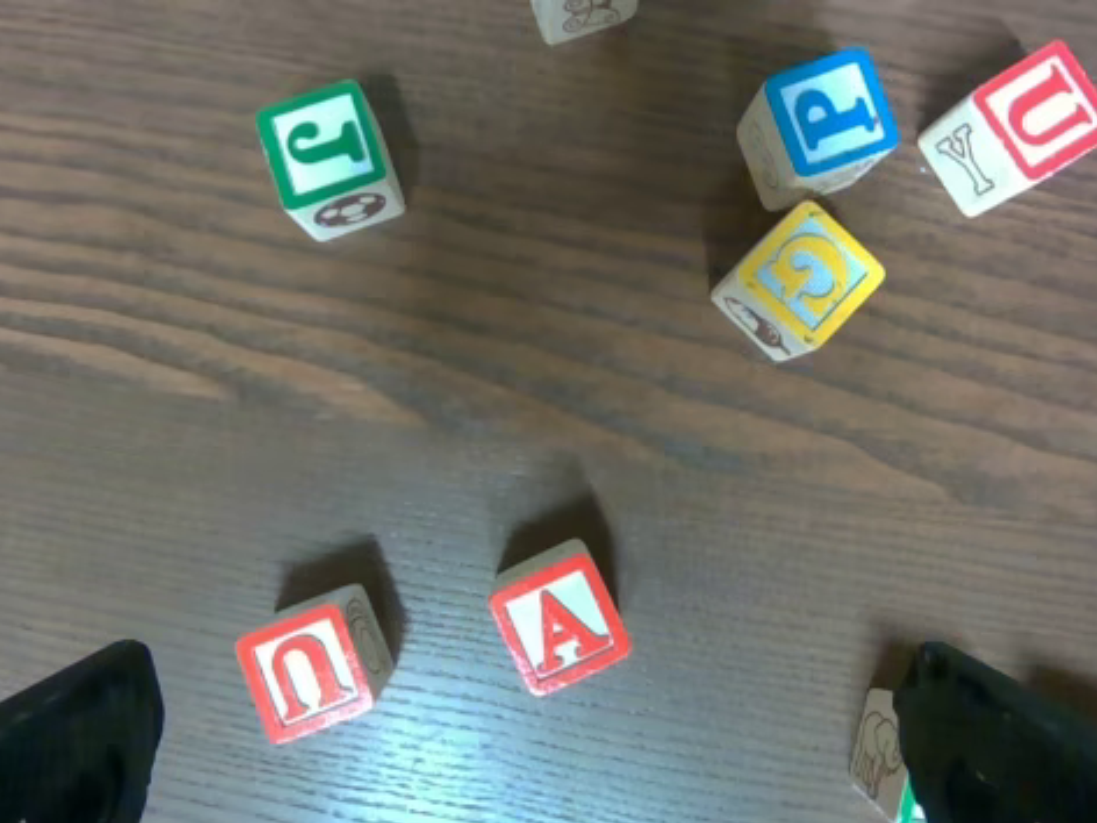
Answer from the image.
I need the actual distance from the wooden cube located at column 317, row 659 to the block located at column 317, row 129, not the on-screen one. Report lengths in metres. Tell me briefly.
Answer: It's about 0.143 m.
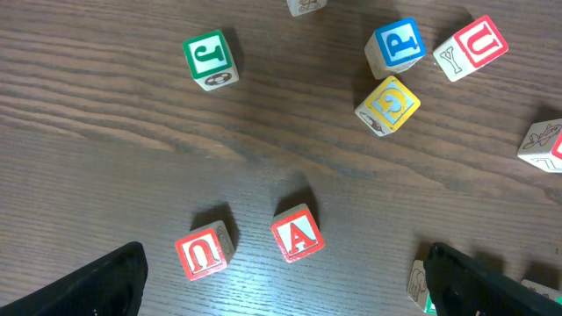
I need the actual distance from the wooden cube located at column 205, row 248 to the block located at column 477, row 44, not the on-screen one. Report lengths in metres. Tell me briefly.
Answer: It's about 0.240 m.
